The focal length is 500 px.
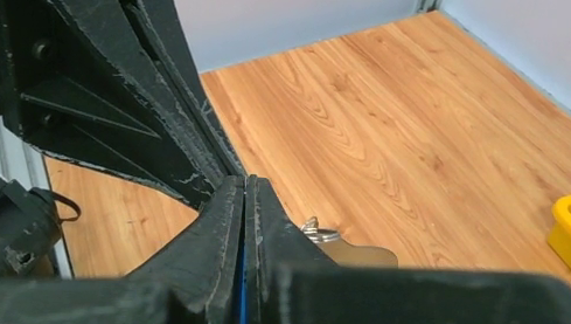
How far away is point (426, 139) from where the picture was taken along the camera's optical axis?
70.1 cm

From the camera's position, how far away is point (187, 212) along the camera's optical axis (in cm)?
58.7

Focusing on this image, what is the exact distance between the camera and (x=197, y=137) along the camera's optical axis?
0.155 meters

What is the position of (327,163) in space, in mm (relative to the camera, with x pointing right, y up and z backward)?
(53, -1, -657)

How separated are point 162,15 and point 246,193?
0.205ft

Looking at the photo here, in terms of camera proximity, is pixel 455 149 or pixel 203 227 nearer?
pixel 203 227

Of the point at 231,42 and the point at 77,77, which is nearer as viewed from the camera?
the point at 77,77

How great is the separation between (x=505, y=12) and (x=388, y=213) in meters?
0.434

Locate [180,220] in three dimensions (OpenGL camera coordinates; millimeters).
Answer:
(-123, -67, -578)

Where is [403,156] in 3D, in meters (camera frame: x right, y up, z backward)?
(0.154, 0.009, -0.677)

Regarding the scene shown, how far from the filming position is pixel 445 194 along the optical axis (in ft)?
2.104

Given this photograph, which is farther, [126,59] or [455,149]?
[455,149]

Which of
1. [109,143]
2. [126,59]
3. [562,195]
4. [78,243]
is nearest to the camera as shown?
[126,59]

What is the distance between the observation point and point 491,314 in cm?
3.4

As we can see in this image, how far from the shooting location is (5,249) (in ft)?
1.275

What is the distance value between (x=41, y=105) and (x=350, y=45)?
28.16 inches

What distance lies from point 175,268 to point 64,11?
0.259 feet

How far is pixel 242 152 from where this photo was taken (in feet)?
2.148

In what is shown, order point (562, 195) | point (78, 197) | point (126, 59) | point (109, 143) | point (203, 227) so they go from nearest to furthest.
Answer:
point (203, 227), point (126, 59), point (109, 143), point (78, 197), point (562, 195)

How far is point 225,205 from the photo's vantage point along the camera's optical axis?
0.116 metres

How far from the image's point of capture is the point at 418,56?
82.1 centimetres

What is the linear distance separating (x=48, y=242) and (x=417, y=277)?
1.452 feet

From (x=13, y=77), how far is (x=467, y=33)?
0.854 m
